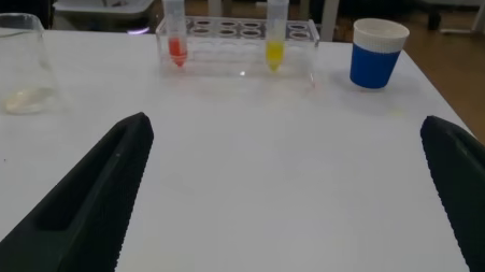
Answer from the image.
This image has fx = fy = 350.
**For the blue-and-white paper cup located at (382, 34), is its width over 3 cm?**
Yes

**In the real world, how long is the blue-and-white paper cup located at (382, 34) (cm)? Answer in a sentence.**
The estimate for the length of the blue-and-white paper cup located at (382, 34) is 10.6 cm.

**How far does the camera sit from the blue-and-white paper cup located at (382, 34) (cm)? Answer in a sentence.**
The scene depth at the blue-and-white paper cup located at (382, 34) is 51.3 cm.

